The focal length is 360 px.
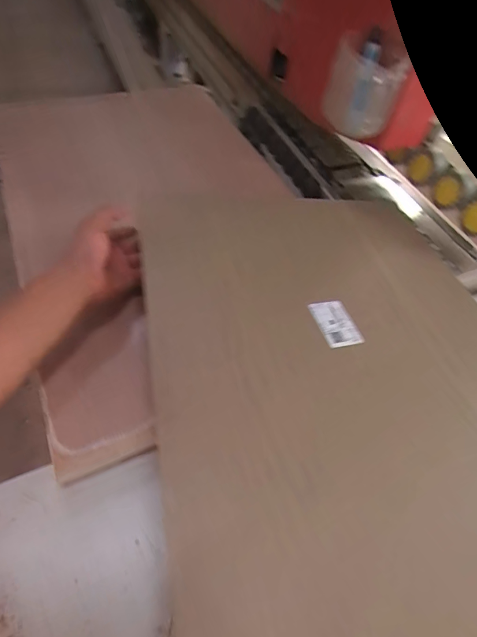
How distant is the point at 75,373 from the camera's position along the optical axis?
15.77 inches

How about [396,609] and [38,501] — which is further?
[38,501]

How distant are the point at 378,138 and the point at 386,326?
0.977 feet

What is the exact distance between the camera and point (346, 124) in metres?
0.513

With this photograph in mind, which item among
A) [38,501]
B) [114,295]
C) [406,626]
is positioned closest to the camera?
[406,626]

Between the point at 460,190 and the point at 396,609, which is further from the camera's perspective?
the point at 460,190

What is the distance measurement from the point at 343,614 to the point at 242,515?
0.088 metres

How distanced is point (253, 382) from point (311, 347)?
0.242 ft

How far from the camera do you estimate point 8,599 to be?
31.3 centimetres

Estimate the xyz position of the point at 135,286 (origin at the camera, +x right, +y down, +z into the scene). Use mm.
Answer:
(-128, -40, 447)

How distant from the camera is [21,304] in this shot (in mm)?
354

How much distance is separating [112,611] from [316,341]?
0.305 m

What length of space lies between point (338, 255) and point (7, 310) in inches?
15.15

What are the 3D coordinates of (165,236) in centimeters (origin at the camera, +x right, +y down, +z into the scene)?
(-12.2, -13.7, 60.3)

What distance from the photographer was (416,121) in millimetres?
531

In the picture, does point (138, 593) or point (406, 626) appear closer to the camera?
point (406, 626)

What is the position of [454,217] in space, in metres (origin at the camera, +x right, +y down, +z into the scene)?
(0.330, -0.155, 0.552)

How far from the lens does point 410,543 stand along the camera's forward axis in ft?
0.887

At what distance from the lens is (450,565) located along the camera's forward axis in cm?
26.5

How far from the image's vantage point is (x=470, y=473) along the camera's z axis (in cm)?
30.8

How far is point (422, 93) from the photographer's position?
1.621 ft

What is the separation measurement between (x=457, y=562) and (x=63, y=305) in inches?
15.50

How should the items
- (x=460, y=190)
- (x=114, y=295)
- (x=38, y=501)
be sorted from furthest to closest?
(x=460, y=190)
(x=114, y=295)
(x=38, y=501)
